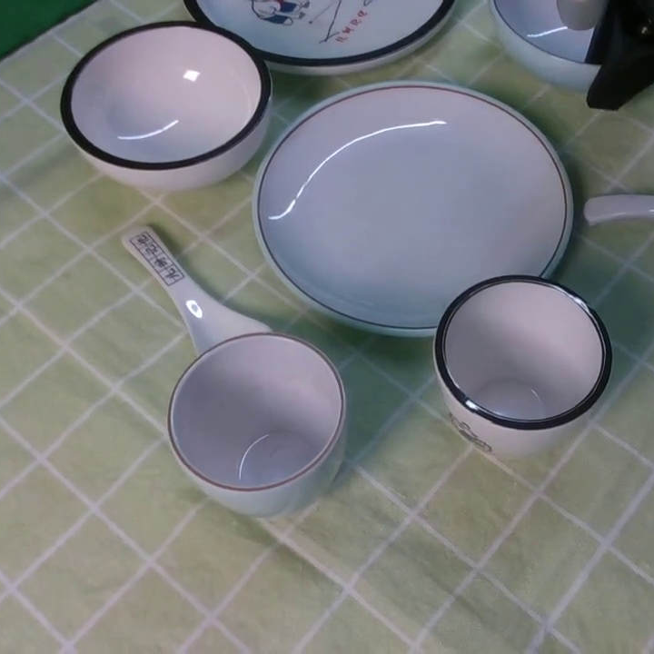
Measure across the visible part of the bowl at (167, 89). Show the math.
Real span ≈ 11.1 cm
Edges: (61, 105), (268, 105)
Span in pixels = 268 − 61 = 207 px
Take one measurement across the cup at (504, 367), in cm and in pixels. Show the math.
Real span ≈ 7.7 cm
Edges: (441, 388), (608, 335)
Span in pixels = √((608 − 441)² + (388 − 335)²) = 175 px
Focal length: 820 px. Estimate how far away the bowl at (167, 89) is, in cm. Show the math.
Distance from the camera = focal length × real span / span in pixels = 820 × 11.1 / 207 = 44.0 cm
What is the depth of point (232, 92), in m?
0.482
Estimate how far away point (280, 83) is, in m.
0.530
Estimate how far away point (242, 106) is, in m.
0.478
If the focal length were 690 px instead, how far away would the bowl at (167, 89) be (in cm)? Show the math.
Distance from the camera = focal length × real span / span in pixels = 690 × 11.1 / 207 = 37.0 cm
